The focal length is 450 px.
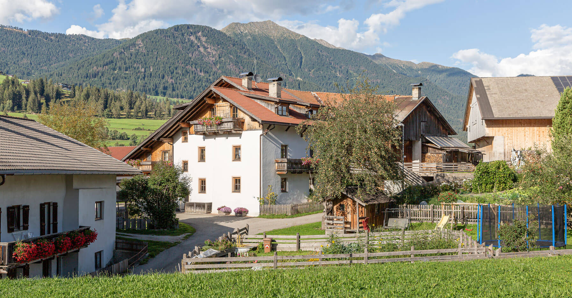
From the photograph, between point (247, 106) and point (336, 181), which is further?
point (247, 106)

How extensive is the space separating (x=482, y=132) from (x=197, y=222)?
27349 mm

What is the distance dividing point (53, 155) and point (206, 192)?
1974cm

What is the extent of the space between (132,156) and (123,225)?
14.0 metres

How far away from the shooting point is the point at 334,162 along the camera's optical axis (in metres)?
28.3

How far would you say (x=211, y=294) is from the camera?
1123cm

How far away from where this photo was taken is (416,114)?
1828 inches

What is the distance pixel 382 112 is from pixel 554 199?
11.1m

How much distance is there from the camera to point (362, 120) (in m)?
28.4

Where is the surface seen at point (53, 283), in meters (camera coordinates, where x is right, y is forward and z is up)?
(-6.69, 12.98, -3.87)

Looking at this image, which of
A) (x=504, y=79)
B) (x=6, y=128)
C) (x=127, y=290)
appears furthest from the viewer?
(x=504, y=79)

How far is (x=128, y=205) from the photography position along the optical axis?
31.4 m

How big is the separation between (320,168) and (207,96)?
13.9m

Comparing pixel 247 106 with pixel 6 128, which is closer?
pixel 6 128

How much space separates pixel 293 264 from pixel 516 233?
9.45m

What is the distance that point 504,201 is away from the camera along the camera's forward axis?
90.8 feet

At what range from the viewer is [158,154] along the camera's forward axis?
138 ft

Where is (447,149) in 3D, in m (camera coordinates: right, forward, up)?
(15.96, 44.76, -0.05)

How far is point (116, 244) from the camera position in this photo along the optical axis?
23.9 metres

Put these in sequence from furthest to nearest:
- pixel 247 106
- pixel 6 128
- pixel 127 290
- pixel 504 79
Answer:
pixel 504 79 → pixel 247 106 → pixel 6 128 → pixel 127 290

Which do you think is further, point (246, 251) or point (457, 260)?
point (246, 251)

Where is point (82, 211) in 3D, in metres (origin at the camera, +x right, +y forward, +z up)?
(-9.30, 20.59, -2.84)

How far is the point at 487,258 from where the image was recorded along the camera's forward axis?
640 inches
